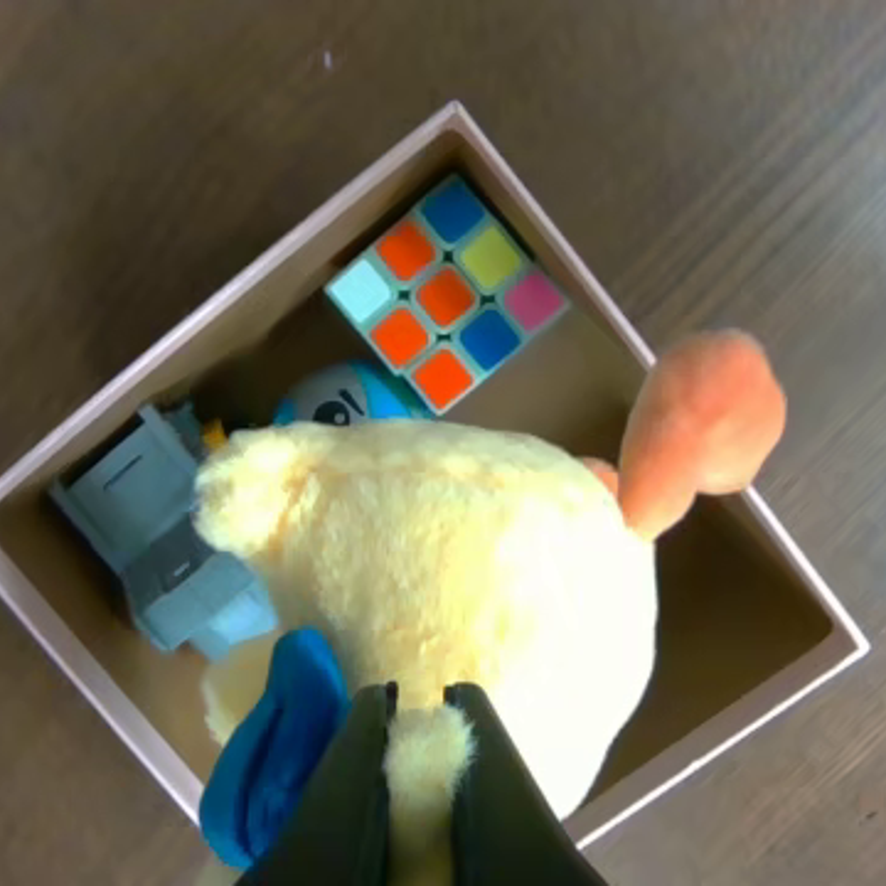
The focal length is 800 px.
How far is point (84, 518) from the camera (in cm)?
25.8
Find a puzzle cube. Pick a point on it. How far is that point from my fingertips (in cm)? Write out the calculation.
Where the fingertips would meet: pixel (423, 728), depth: about 9.5 cm
Puzzle cube: pixel (444, 294), depth: about 25.6 cm
Forward = object depth - fingertip depth = 25.6 - 9.5 = 16.1 cm
Right of the fingertips: about 0.5 cm
Down from the fingertips: about -8.2 cm
Total distance = sqrt(forward^2 + right^2 + down^2) = sqrt(16.1^2 + 0.5^2 + (-8.2)^2) = 18.1 cm
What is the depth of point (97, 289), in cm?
32.0
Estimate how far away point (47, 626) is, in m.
0.232
